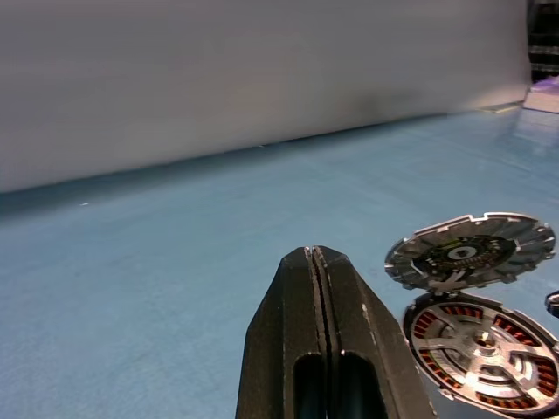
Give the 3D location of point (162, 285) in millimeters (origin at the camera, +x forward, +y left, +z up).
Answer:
(270, 93, -57)

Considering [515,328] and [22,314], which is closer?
[515,328]

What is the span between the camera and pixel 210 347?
22.4cm

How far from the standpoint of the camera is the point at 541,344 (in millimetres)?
189

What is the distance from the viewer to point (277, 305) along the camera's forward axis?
0.076m

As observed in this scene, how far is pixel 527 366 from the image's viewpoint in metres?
0.183

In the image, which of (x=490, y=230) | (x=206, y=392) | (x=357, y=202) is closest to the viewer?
(x=490, y=230)

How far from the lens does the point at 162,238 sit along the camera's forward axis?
321mm

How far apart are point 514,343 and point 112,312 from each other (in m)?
0.258

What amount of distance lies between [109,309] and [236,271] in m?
0.099

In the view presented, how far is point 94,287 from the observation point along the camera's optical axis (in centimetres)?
26.2

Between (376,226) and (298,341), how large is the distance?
31.3cm

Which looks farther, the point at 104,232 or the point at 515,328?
the point at 104,232

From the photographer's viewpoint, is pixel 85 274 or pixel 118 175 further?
pixel 118 175

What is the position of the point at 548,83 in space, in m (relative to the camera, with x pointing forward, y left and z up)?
(0.834, -0.662, 0.322)

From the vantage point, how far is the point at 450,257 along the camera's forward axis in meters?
0.192

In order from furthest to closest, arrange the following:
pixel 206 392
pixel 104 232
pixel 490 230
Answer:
pixel 104 232, pixel 206 392, pixel 490 230

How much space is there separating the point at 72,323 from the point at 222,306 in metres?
0.102

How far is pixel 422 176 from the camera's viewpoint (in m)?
0.478

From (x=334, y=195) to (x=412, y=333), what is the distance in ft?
0.771

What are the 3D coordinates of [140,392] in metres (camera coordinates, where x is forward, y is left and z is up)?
(0.195, 0.081, -0.103)

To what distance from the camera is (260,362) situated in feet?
0.213

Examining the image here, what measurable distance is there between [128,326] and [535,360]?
24.8cm
